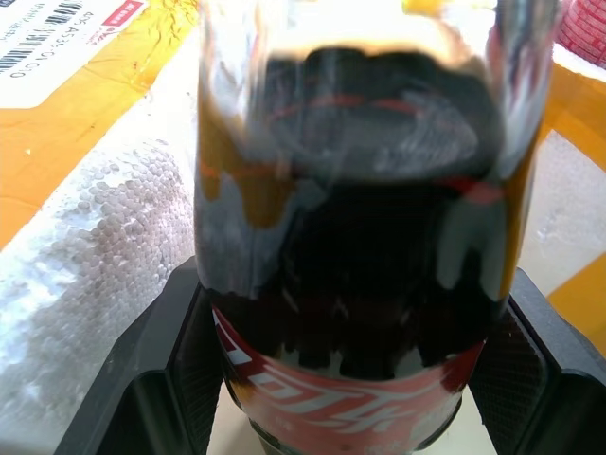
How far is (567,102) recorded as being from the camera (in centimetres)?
12.6

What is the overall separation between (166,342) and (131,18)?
0.423ft

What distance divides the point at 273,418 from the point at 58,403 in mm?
45

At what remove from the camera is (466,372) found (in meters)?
0.07

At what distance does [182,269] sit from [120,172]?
0.03 m

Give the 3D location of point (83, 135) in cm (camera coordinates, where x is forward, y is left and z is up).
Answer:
(10.5, 6.2, 2.7)

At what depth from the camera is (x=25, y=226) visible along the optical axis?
0.275 feet

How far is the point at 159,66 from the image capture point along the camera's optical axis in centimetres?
12.5

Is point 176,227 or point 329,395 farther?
point 176,227

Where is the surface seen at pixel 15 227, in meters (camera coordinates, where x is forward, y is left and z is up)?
(0.088, 0.068, 0.000)

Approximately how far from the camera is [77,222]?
0.09 metres

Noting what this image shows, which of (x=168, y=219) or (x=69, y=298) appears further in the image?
(x=168, y=219)

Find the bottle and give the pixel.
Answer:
[355,237]

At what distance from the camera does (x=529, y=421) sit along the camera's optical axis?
62 mm

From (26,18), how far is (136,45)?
4.7cm

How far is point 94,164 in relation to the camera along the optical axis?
9.4 cm

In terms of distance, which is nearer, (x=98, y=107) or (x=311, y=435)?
(x=311, y=435)

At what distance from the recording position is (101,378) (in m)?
0.06
